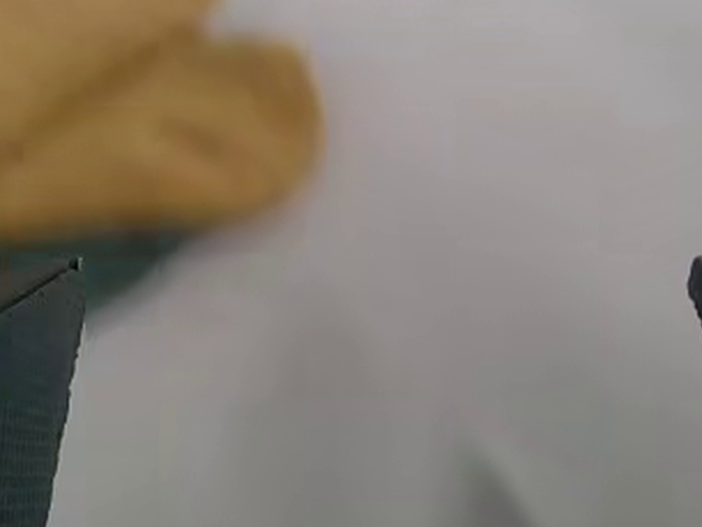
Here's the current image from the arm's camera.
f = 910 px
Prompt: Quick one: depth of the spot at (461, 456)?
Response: approximately 0.134 m

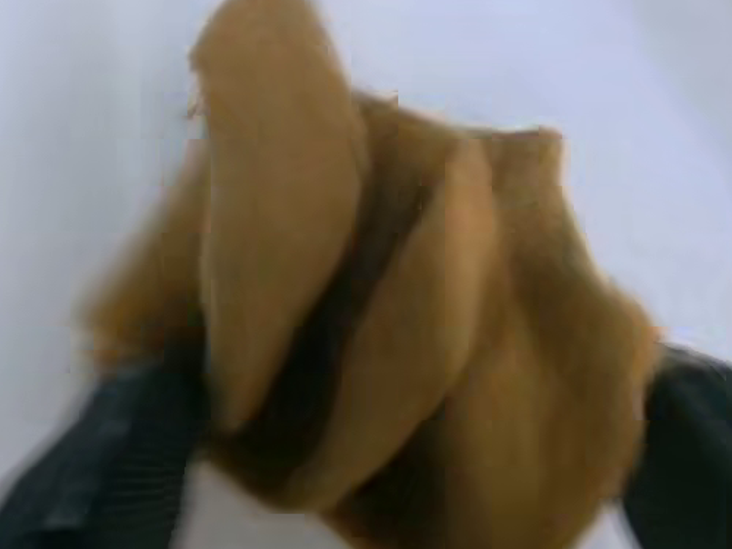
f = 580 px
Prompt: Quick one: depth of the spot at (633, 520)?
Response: approximately 0.076 m

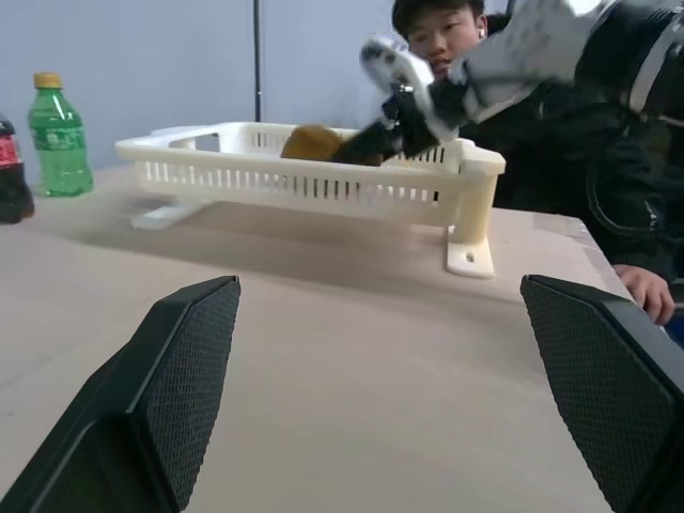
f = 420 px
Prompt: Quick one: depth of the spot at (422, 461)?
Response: approximately 0.188 m

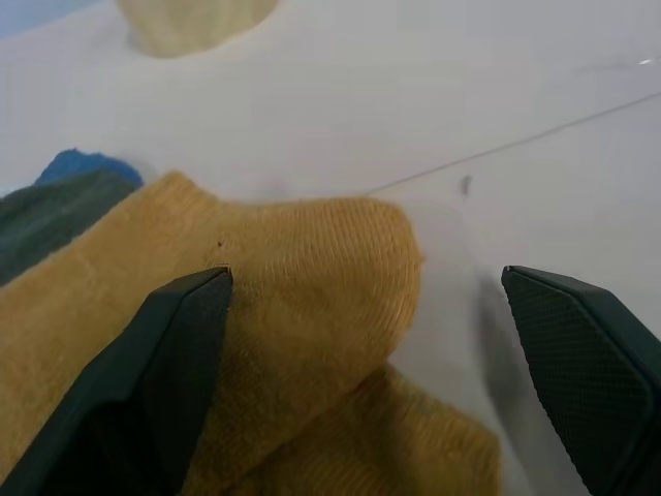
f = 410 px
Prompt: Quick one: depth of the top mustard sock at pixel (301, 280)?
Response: approximately 0.101 m

